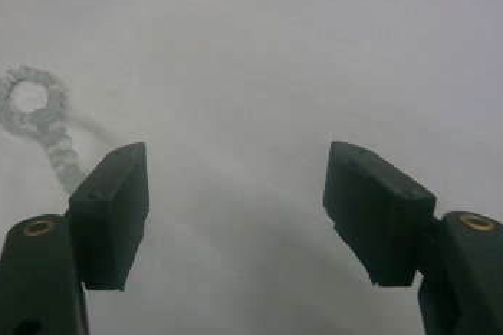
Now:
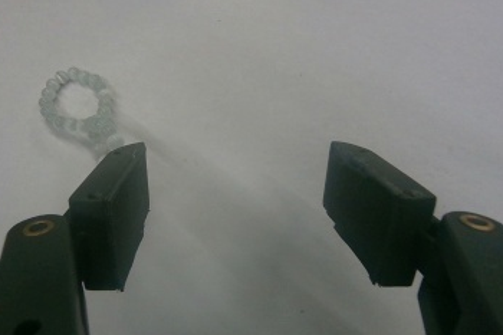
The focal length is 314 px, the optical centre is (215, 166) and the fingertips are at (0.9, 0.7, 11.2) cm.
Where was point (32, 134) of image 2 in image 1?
out of view
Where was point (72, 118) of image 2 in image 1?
[22, 113]
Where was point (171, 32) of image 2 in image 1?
[120, 29]
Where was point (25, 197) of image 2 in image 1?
out of view
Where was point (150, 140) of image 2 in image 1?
[100, 130]
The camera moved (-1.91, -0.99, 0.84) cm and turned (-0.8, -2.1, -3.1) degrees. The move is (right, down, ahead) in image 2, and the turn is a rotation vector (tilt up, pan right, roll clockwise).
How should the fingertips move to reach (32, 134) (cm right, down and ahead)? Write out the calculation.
In image 1: out of view, so can't triangulate
Estimated depth ≈ 14.0 cm
Right of the camera = (x - centre x) × depth / focal length = (32 - 215) × 14.0 / 314 = -8.2 cm
Down from the camera = (y - centre y) × depth / focal length = (134 - 166) × 14.0 / 314 = -1.4 cm
Offset = (right, down, depth) - fingertips = (-8.2, -1.4, 14.0) - (0.9, 0.7, 11.2) = (-9.1, -2.1, 2.8) cm
Between the fingers? no
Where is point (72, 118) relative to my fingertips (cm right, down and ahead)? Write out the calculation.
In image 1: (22, 113)
Lens distortion: small
Corrected for the turn = (22, 113) rotated by (0.8, 2.1, 3.1) degrees = (40, 100)
Disparity in x = 40 - 72 = -32 px
Pixels from centre = 40 - 215 = -175 px
Depth = (focal length × move right - pixels from centre × move ahead) / disparity = (314 × (-1.91) - (-175) × 0.84) / (-32) = (-599.74 - (-147)) / (-32) = -452.74 / (-32) = 14.1 cm
Right of the camera = (x - centre x) × depth / focal length = (72 - 215) × 14.1 / 314 = -6.4 cm
Down from the camera = (y - centre y) × depth / focal length = (118 - 166) × 14.1 / 314 = -2.2 cm
Offset = (right, down, depth) - fingertips = (-6.4, -2.2, 14.1) - (0.9, 0.7, 11.2) = (-7.3, -2.9, 2.9) cm
Between the fingers? no
